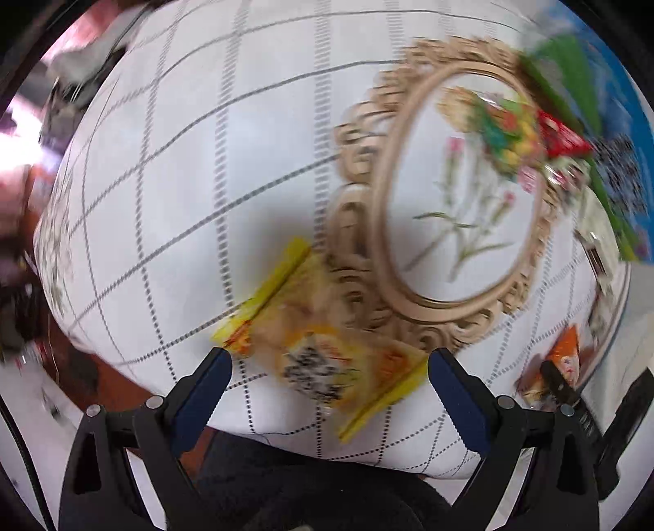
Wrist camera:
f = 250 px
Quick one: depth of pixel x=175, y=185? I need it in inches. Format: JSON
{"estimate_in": 4.8}

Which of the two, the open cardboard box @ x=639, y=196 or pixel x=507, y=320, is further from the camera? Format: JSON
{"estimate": null}

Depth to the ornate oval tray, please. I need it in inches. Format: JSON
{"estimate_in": 5.5}

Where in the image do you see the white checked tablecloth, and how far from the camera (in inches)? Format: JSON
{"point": [196, 172], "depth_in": 4.8}

